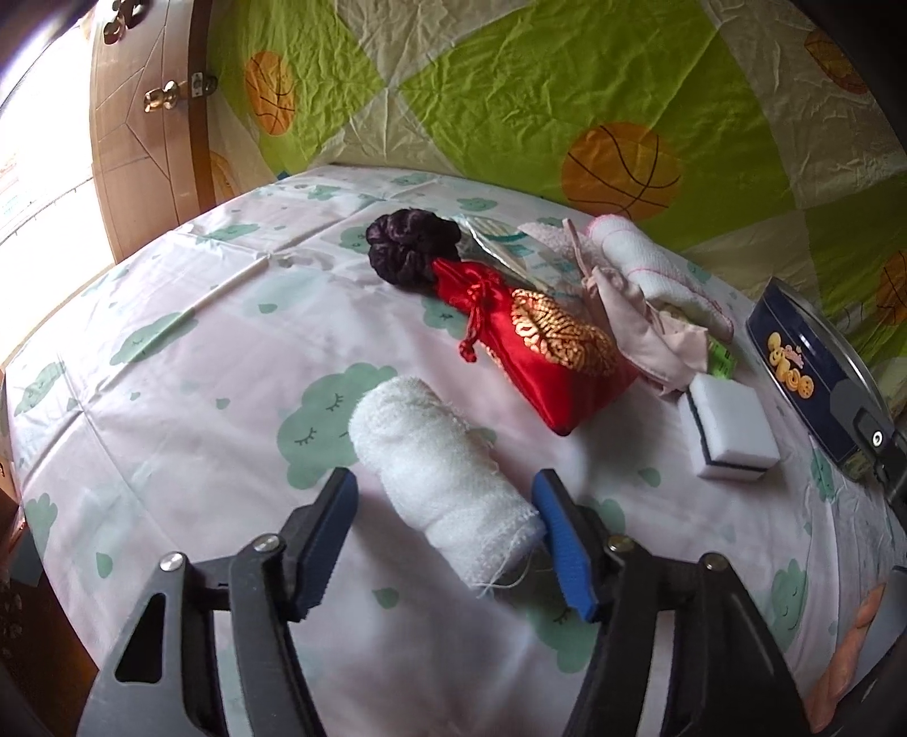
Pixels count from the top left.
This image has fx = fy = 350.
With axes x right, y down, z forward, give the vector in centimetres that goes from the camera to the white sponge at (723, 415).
(14.8, 1.5, 13.9)
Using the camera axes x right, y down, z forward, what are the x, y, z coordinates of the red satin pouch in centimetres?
(4.9, -1.1, 13.7)
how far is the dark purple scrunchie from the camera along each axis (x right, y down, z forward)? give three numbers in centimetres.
(-2.4, -9.0, 19.7)
